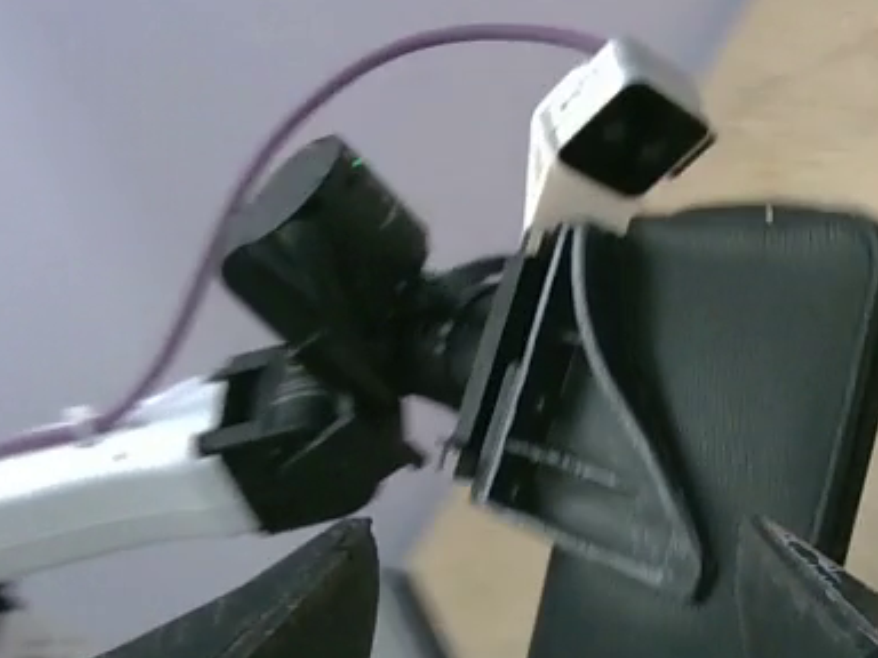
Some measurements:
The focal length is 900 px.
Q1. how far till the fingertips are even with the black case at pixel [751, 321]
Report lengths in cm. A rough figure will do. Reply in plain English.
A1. The fingertips would draw even with the black case at pixel [751, 321] after a forward move of 10 cm.

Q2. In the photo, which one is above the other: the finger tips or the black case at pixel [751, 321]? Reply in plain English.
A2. The black case at pixel [751, 321] appears above the finger tips in the photo.

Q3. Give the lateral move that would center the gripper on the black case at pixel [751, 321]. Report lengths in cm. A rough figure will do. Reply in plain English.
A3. The lateral offset of the black case at pixel [751, 321] from the gripper fingertips is 5 cm right.

